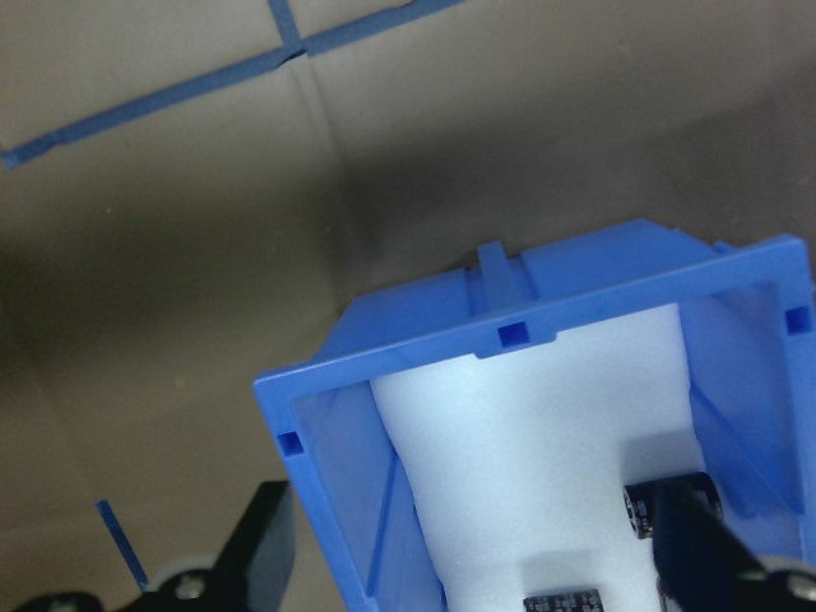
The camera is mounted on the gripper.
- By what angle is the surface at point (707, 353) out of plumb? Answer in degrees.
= 1
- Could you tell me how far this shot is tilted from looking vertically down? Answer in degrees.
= 17
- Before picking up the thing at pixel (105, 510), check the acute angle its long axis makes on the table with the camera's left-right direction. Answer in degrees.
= 71
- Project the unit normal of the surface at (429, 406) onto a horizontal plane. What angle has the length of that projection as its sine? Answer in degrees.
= 5
